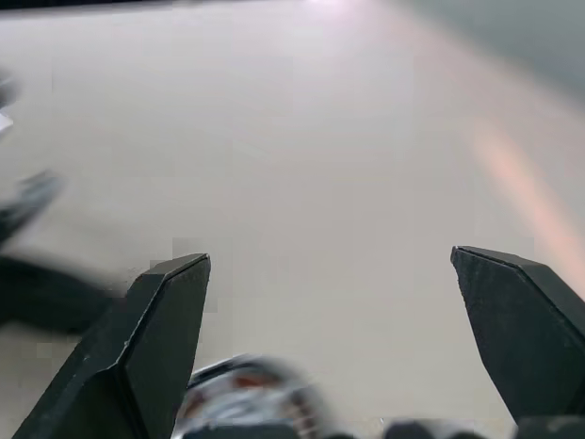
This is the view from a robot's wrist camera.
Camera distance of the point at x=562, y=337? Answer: ~6 centimetres
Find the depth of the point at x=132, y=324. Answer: ~6 centimetres
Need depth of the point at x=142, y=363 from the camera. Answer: ~6 centimetres
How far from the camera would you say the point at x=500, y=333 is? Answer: ~8 centimetres
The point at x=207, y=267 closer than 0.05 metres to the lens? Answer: no
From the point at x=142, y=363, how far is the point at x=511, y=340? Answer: ~7 centimetres
